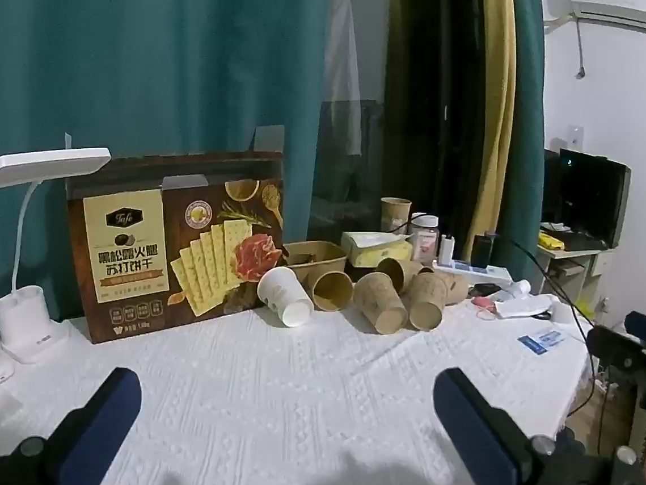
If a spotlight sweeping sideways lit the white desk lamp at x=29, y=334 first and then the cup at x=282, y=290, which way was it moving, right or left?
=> right
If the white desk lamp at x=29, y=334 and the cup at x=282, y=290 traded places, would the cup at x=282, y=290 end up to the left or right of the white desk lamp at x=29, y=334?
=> left
